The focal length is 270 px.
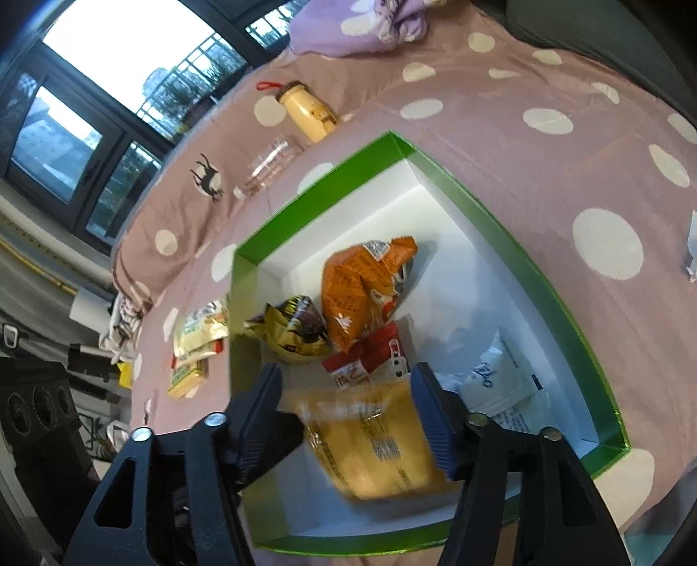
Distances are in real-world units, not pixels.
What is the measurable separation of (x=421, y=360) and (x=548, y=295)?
0.104m

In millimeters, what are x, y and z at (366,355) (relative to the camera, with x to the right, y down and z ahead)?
(13, 40, 184)

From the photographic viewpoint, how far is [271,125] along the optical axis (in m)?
0.453

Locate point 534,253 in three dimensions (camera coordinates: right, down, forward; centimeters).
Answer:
(14.3, -3.4, 16.7)

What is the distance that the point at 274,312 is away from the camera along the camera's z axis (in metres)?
0.208

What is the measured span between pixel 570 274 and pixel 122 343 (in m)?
0.982

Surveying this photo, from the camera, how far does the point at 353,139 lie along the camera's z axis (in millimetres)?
372

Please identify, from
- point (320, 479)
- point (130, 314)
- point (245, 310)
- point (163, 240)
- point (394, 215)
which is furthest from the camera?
point (130, 314)

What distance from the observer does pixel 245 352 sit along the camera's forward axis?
0.671ft

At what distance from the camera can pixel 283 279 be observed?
30.8 cm

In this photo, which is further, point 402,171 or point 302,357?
point 402,171

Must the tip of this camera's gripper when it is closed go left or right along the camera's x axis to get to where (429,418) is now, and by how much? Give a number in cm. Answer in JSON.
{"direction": "right", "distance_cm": 2.9}

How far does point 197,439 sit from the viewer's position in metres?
0.063

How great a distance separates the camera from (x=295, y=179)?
41.4 cm

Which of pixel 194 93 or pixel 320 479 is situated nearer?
pixel 320 479

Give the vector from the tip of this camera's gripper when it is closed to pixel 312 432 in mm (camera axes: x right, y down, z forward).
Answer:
(-22, 45, 17)

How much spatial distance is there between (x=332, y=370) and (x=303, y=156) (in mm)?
409

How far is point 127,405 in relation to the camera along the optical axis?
4.791 feet

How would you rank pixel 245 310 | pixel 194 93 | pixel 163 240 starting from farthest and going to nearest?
pixel 194 93, pixel 163 240, pixel 245 310

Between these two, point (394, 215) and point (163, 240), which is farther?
point (163, 240)

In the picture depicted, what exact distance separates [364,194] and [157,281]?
0.647m

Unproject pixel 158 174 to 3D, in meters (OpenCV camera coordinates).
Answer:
(-0.485, -0.318, 0.513)

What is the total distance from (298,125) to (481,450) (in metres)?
0.558

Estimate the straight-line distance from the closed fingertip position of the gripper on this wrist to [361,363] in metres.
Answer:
0.056

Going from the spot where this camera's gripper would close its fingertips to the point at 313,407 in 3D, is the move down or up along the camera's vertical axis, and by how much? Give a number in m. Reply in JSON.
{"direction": "down", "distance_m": 0.028}

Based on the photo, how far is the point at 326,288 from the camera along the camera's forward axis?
18.6cm

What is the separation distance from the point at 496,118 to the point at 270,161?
15.98 inches
